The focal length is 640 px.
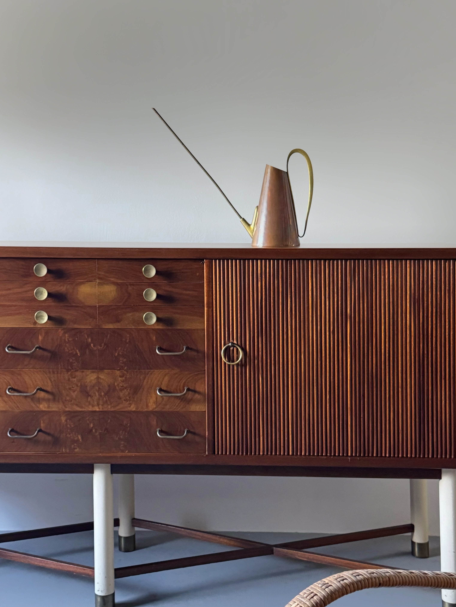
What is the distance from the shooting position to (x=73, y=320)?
1684mm

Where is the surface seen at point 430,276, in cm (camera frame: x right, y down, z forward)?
(51, -7, 161)

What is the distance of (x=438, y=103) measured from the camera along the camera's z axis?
7.13ft

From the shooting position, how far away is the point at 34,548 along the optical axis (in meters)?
2.10

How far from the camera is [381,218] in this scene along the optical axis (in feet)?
7.25

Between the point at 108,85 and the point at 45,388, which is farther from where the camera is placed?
the point at 108,85

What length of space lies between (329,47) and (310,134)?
30cm

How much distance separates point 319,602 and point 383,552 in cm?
139

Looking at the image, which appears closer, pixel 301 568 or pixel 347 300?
pixel 347 300

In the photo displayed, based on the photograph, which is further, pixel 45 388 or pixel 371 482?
pixel 371 482

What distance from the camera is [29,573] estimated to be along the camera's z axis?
193 centimetres

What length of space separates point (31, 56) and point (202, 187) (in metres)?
0.76

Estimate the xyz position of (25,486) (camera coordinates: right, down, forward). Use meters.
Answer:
(-0.74, 0.66, 2.31)

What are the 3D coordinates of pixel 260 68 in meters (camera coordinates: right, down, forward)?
(0.11, -0.81, 2.23)

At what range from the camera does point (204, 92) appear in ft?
7.36

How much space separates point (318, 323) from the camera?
5.39 feet

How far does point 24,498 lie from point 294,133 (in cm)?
162

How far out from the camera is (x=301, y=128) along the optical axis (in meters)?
2.22

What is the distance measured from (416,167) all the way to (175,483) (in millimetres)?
1395

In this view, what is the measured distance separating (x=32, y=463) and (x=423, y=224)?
1.47m

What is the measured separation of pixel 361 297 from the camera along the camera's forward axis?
5.34 ft
